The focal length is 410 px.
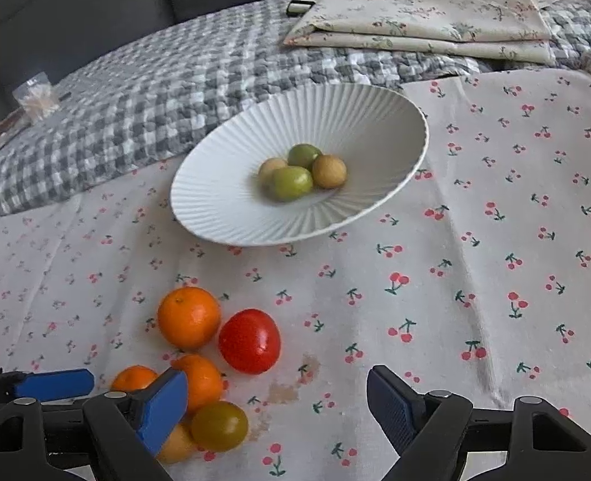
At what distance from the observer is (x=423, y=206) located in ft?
0.98

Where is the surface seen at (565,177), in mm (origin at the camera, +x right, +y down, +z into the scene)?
(205, -52, 265)

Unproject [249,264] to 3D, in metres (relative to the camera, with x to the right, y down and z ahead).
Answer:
(-0.035, 0.018, 0.311)

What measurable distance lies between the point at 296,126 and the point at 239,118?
6.1cm

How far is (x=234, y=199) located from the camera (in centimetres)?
34.8

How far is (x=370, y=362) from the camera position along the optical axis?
0.23 meters

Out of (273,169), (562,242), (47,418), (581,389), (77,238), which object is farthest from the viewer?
(77,238)

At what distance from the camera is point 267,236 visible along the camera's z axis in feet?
0.92

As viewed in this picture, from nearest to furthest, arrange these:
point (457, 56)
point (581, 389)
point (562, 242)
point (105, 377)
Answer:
point (581, 389)
point (562, 242)
point (105, 377)
point (457, 56)

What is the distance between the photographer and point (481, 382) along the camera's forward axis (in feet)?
0.64

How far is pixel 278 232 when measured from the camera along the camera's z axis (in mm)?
287

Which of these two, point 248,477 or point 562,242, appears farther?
point 562,242

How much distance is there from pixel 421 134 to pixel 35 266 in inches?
16.92

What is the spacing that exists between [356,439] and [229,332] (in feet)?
0.32

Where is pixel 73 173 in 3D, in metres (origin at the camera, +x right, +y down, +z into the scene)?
(-0.290, -0.092, 0.486)

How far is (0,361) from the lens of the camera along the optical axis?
0.32 meters

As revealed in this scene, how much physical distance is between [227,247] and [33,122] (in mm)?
567

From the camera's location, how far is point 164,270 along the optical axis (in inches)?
13.03

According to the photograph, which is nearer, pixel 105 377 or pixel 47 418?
pixel 47 418

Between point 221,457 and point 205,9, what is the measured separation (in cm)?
89.6

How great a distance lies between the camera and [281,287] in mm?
287

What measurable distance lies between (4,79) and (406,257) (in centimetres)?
121.9

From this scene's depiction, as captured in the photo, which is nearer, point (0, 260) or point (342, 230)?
point (342, 230)
